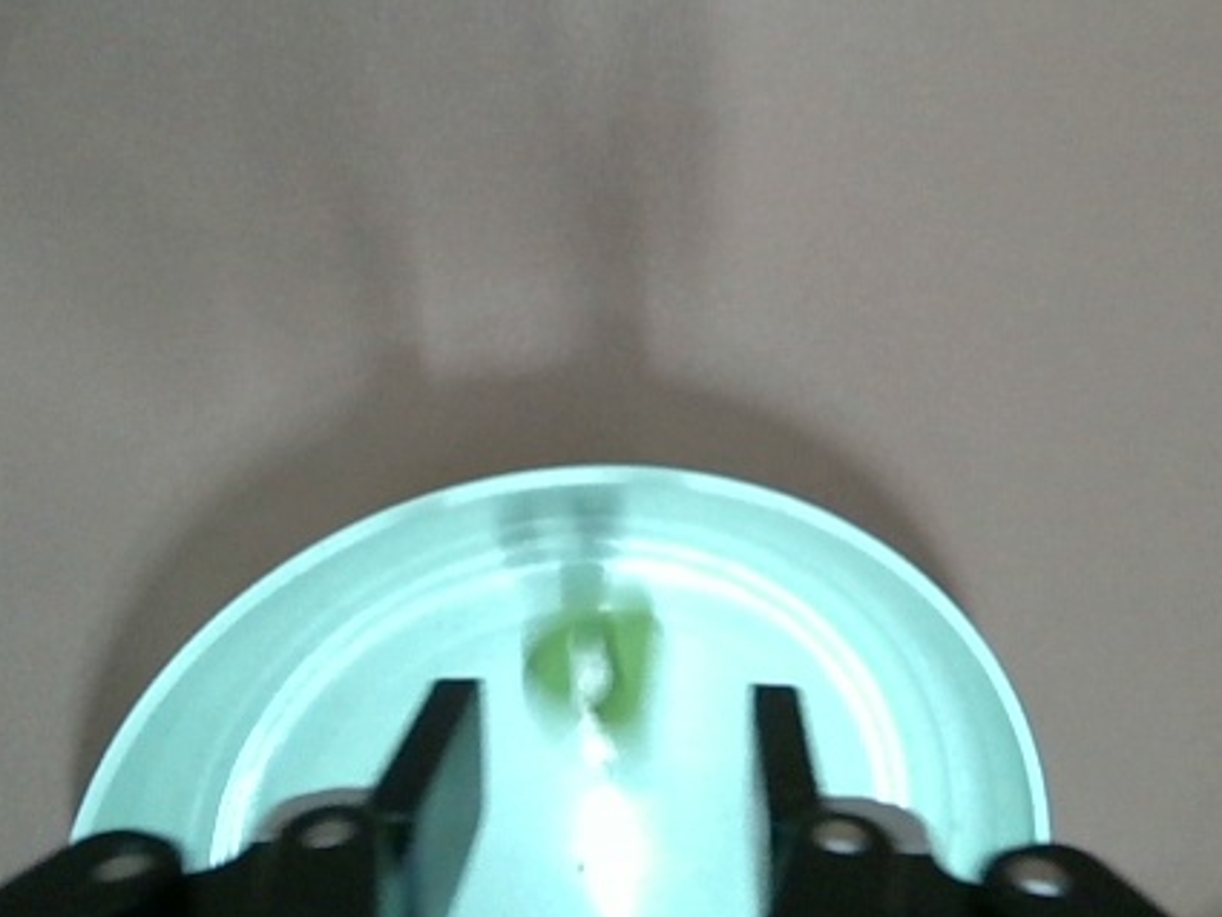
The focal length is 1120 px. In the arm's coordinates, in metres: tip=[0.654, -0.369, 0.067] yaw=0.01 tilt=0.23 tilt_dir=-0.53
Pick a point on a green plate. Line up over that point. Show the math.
Green plate: pixel (622, 602)
Spot straight below the gripper: (570, 595)
Error right in the image ≈ 0.011 m
Error up in the image ≈ -0.002 m
Image right, in the arm's axes = (cos(yaw), sin(yaw)) = (cos(0.01), sin(0.01)) = (1.000, 0.010)
Image up, in the arm's axes = (-sin(yaw), cos(yaw)) = (-0.010, 1.000)
Move = error right × image right + error up × image up = 0.011 × (1.000, 0.010) + (-0.002) × (-0.010, 1.000) = (0.011, -0.002) m
Goal = tip + move = (0.654, -0.369) + (0.011, -0.002) = (0.665, -0.371) m
Length of the move = √(0.011² + (-0.002)²) = 0.011 m
Lined up already (within 0.02 m)? 0.011 < 0.02, so yes
